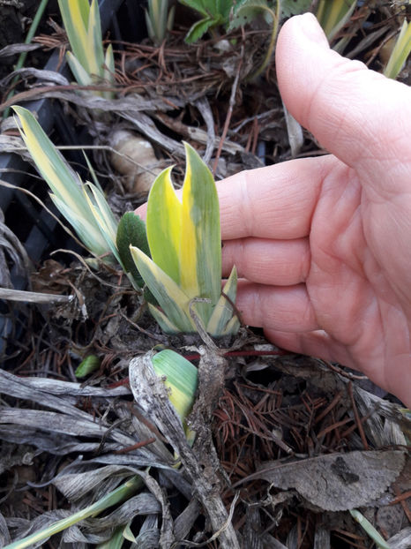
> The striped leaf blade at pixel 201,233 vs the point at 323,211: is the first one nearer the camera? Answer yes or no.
yes
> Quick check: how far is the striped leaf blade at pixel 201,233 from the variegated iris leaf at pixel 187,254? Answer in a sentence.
The segment joining the striped leaf blade at pixel 201,233 and the variegated iris leaf at pixel 187,254 has a length of 0.8 centimeters.
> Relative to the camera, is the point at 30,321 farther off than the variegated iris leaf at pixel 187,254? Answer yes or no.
yes
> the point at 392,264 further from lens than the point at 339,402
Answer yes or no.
no
